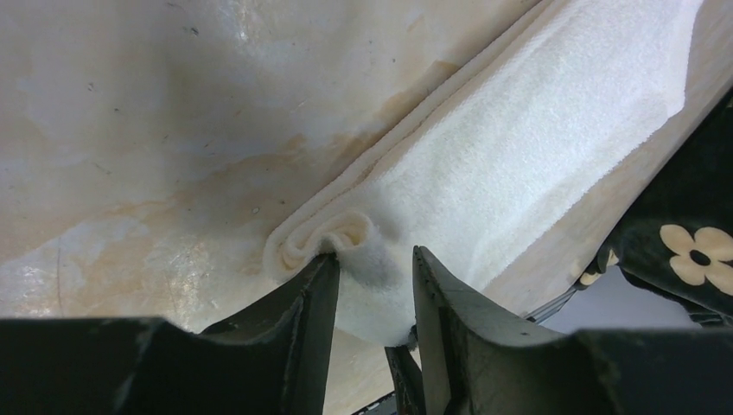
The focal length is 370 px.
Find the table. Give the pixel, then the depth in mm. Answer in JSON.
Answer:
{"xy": [225, 43], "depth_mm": 86}

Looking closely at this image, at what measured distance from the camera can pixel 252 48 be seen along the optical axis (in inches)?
3.58

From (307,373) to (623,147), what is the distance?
24.9cm

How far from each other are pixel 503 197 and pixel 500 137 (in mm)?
45

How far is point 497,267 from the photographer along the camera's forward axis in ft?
0.838

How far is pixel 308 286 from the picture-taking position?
101mm

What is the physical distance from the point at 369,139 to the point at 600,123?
149mm

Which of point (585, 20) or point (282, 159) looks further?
point (585, 20)

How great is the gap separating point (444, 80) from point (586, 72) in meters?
0.079

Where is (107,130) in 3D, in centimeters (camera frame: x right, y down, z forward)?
(-5.9, -1.7, 8.2)

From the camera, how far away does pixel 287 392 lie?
0.068 meters

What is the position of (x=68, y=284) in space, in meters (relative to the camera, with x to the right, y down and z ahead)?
(-0.081, 0.020, 0.099)

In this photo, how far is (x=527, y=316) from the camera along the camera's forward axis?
2.031 ft

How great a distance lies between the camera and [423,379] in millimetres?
114

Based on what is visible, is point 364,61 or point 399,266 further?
point 399,266

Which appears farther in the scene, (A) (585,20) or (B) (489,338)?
(A) (585,20)

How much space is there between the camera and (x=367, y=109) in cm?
12.5

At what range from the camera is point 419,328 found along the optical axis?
0.123 metres
